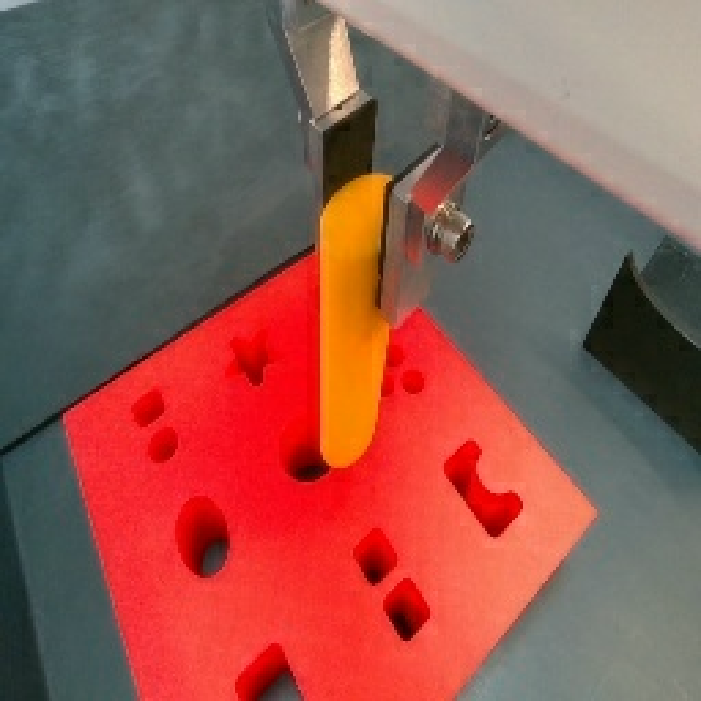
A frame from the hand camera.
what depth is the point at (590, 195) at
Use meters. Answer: 0.452 m
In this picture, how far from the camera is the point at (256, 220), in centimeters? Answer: 38.4 cm
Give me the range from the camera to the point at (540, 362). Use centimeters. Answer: 34.7 cm
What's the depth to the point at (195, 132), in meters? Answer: 0.357 m
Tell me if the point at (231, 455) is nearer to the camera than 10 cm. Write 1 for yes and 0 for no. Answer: 0
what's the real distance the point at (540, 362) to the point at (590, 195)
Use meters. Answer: 0.198 m
